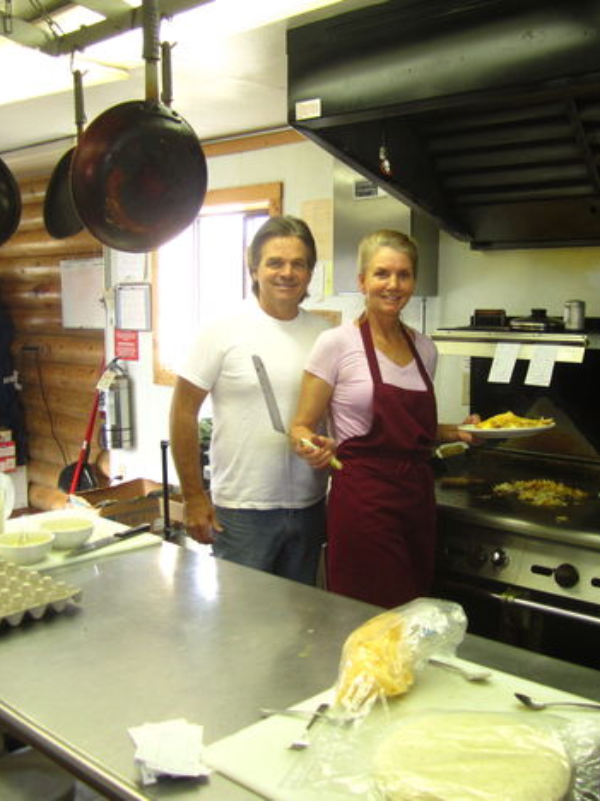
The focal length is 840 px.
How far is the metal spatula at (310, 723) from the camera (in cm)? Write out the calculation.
Edges: (325, 703), (295, 750)
Real size parallel to the image plane ≈ 7.7 cm
Size in the image = √((325 − 295)² + (750 − 703)²) = 56 px
Distance = focal length × real size / size in the image = 840 × 7.7 / 56 = 115.5 cm
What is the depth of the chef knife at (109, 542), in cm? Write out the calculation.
Edges: (68, 555), (151, 526)
Real size parallel to the image plane ≈ 21.8 cm
Size in the image = √((151 − 68)² + (555 − 526)²) = 88 px
Distance = focal length × real size / size in the image = 840 × 21.8 / 88 = 208.1 cm
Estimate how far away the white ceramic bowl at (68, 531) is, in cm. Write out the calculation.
Edges: (42, 530), (94, 525)
Real size parallel to the image plane ≈ 12.5 cm
Size in the image = √((94 − 42)² + (530 − 525)²) = 52 px
Distance = focal length × real size / size in the image = 840 × 12.5 / 52 = 201.9 cm
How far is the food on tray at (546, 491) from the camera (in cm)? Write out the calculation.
Edges: (492, 488), (587, 497)
Real size parallel to the image plane ≈ 30.3 cm
Size in the image = √((587 − 492)² + (497 − 488)²) = 95 px
Distance = focal length × real size / size in the image = 840 × 30.3 / 95 = 267.9 cm
